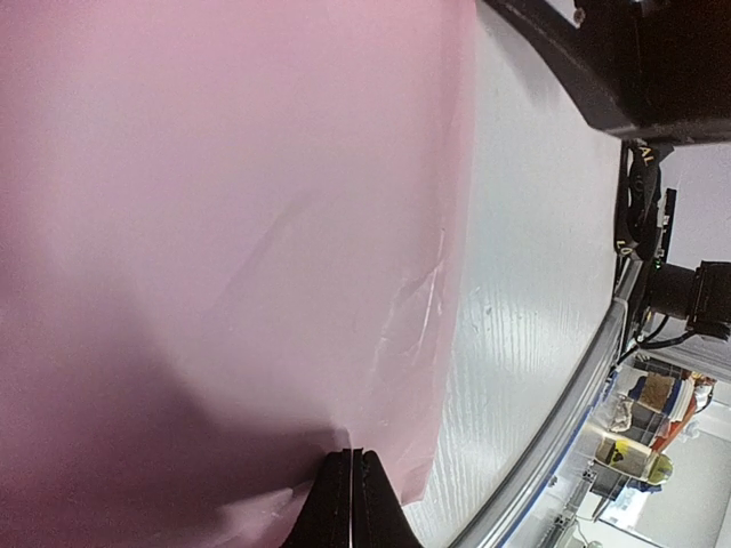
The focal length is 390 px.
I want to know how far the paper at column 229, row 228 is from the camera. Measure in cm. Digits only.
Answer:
6.3
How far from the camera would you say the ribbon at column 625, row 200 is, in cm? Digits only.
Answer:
24.9
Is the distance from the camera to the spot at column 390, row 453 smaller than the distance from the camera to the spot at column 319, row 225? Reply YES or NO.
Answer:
NO.
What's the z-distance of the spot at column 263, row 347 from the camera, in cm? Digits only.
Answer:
7.4
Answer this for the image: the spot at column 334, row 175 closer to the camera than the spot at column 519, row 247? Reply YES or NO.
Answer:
YES.
